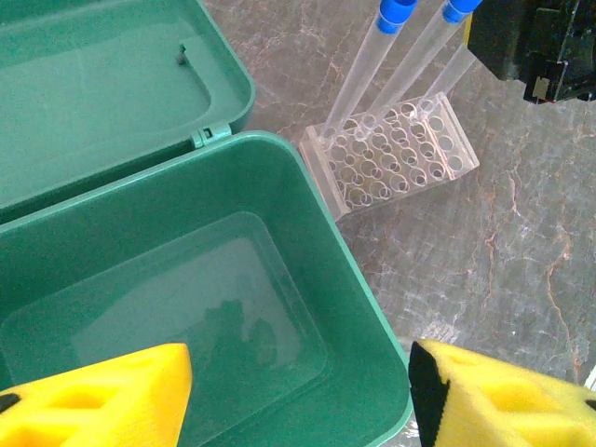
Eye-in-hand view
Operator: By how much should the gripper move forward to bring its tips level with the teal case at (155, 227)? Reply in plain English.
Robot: The remaining forward travel before the fingers are even with the teal case at (155, 227) is 14.4 centimetres.
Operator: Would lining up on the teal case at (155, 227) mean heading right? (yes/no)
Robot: No
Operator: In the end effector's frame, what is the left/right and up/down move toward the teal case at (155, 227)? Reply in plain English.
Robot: In gripper coordinates, pointing the fingers straight at the teal case at (155, 227) calls for a shift of 9.3 centimetres left and 3.4 centimetres down.
